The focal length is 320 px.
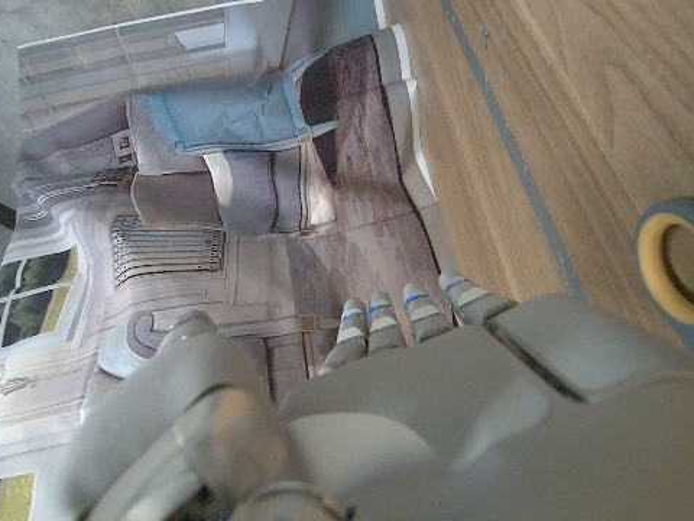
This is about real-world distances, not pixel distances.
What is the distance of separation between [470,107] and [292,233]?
34.2 cm

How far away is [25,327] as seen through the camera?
50.7 cm

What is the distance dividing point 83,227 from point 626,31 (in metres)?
0.717

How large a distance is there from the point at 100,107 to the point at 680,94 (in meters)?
0.903

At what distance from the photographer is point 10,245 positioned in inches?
23.83

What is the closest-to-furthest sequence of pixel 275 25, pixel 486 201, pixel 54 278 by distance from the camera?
pixel 486 201
pixel 54 278
pixel 275 25

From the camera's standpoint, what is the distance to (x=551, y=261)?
0.855ft

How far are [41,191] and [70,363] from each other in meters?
0.372

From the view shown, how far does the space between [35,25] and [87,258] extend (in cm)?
59.7

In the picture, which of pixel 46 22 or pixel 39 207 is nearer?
pixel 39 207

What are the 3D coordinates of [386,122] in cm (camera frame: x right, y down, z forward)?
(7.0, -23.0, 60.3)

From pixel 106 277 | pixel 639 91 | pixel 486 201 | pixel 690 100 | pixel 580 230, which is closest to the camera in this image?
pixel 690 100

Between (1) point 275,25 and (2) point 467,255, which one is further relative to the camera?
(1) point 275,25

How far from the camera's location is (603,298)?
0.690ft

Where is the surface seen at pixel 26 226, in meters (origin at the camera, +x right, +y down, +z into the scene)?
(-0.660, -0.064, 0.620)

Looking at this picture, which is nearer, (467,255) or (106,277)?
(467,255)

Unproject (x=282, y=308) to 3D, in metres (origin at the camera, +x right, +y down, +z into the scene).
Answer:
(-0.098, 0.067, 0.471)

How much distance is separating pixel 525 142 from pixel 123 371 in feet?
1.720

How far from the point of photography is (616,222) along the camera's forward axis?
0.190 metres

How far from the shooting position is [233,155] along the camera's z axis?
0.621 metres

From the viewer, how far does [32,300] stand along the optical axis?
1.747 feet

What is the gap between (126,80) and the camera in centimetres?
75.3

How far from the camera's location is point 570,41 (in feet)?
0.666
